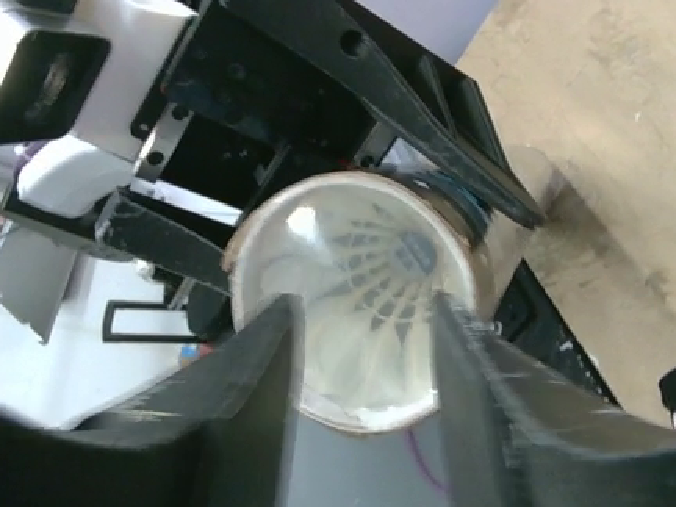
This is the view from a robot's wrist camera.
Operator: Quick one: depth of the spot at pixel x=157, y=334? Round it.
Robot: 212 cm
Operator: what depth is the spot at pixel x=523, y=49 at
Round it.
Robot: 60 cm
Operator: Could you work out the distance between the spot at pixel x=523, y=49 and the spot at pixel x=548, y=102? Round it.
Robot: 9 cm
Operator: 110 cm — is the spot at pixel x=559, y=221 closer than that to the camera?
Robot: Yes
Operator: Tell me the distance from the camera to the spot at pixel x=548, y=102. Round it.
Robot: 54 cm
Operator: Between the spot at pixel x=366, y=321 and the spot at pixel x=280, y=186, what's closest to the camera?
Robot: The spot at pixel x=366, y=321
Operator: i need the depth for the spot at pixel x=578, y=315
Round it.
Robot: 44 cm
